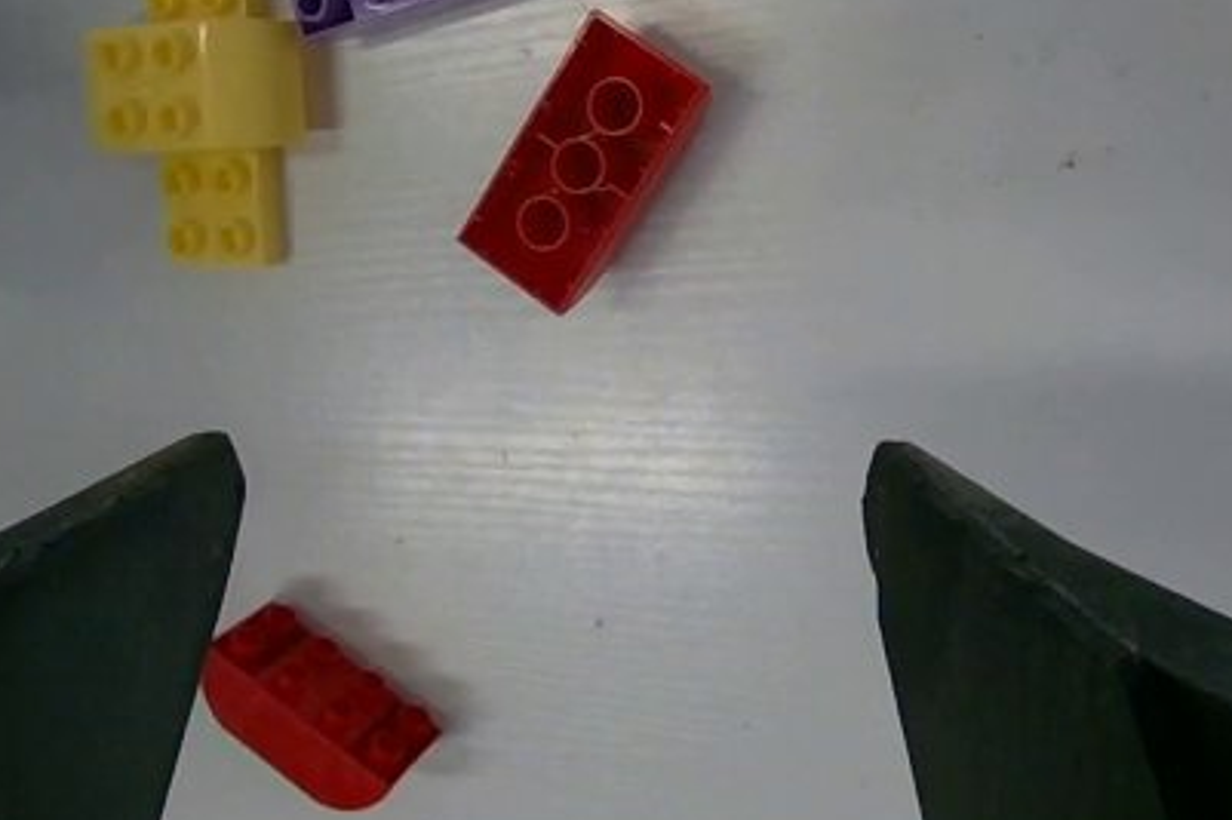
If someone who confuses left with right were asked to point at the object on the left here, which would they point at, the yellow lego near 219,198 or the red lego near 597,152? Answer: The red lego
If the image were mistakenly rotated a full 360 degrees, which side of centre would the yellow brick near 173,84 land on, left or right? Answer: Left
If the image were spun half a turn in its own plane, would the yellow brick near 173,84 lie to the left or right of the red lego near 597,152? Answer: Right
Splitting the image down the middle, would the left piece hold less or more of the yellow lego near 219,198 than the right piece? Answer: More
